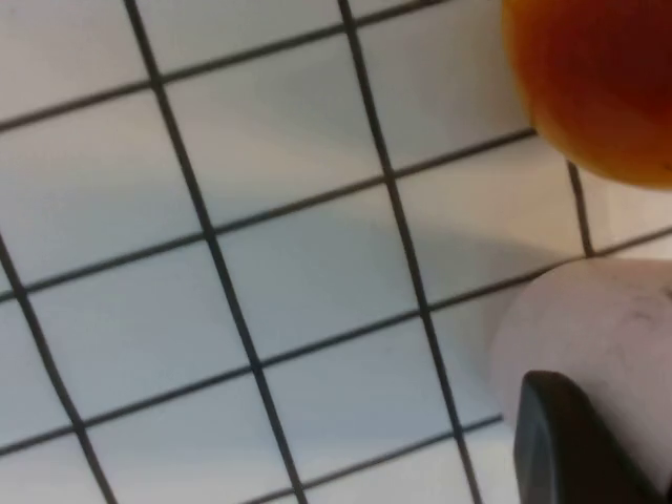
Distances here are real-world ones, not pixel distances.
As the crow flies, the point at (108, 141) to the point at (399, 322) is 11 centimeters.
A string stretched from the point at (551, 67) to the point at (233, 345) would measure 12 centimeters.
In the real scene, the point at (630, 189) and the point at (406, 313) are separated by 9 centimeters, point to point.
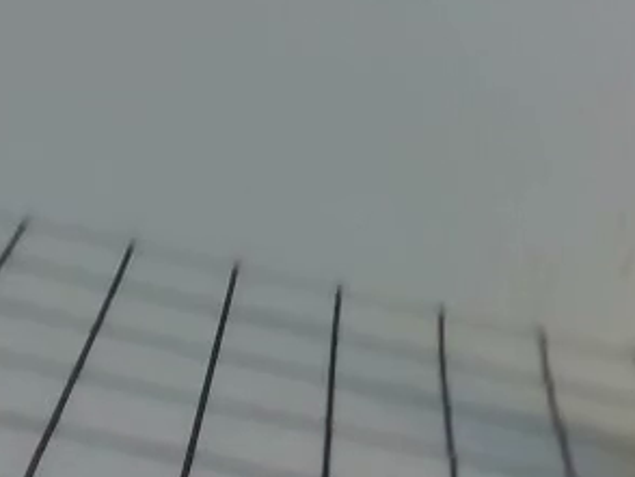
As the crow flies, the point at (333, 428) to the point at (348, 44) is 17 centimeters.
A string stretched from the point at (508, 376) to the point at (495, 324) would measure 5 centimeters.
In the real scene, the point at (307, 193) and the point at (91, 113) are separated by 10 centimeters, point to point.
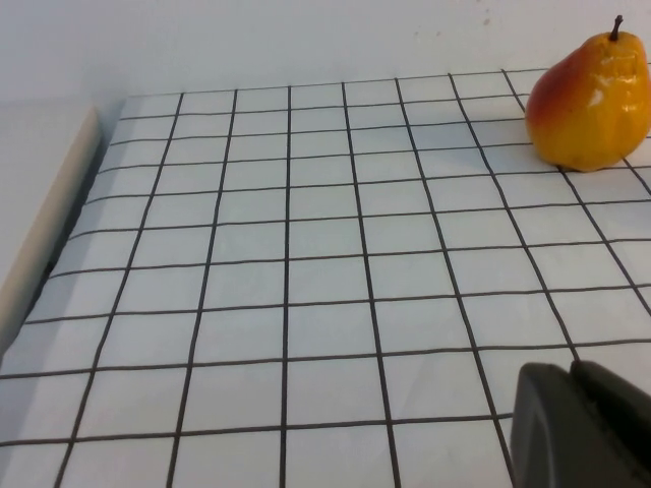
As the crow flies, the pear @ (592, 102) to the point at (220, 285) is 27 centimeters.
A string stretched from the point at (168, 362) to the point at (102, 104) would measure 35 centimeters.
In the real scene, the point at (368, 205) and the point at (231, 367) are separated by 16 centimeters, point to point.
